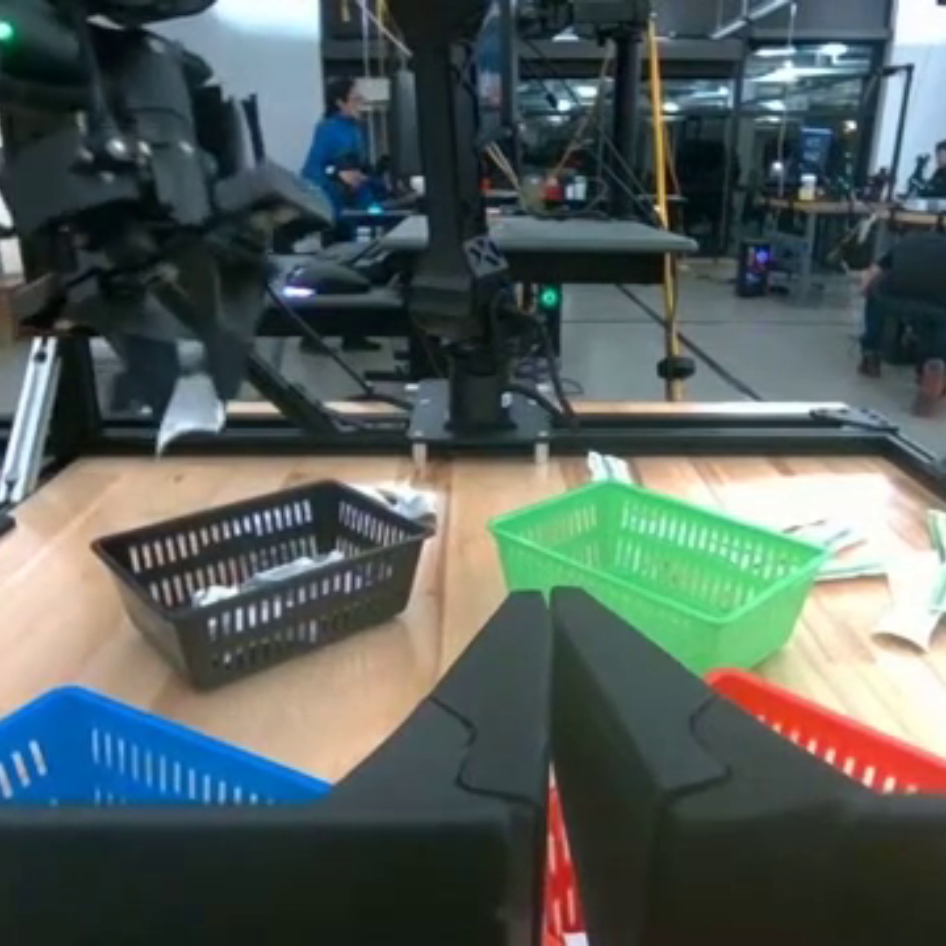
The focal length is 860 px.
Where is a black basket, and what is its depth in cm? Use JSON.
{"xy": [224, 639], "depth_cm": 41.8}
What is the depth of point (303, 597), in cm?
44.1
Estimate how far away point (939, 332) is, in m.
3.580
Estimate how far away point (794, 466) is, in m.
0.753
